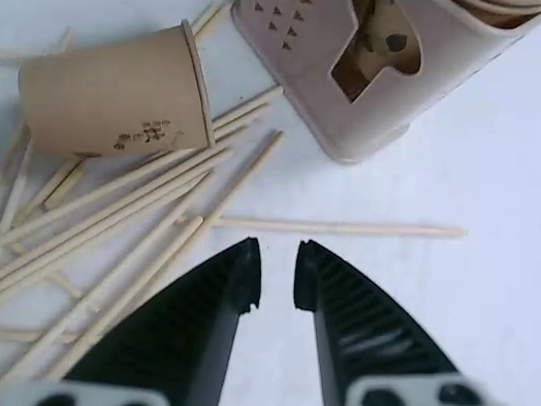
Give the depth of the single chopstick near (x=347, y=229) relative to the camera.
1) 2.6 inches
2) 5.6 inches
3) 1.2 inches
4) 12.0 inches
4) 12.0 inches
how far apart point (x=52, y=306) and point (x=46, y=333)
0.5 inches
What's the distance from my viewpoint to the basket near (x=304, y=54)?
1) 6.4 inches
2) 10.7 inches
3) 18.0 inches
2) 10.7 inches
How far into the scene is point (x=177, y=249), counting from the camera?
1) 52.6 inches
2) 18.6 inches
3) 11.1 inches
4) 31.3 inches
3) 11.1 inches
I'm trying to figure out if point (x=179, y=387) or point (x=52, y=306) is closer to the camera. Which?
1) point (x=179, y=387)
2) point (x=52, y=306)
1) point (x=179, y=387)
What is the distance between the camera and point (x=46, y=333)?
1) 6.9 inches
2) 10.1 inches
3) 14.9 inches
2) 10.1 inches
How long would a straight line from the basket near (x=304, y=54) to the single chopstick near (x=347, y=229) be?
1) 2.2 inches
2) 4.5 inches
2) 4.5 inches
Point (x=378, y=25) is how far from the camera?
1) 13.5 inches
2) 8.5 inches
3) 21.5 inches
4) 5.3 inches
2) 8.5 inches
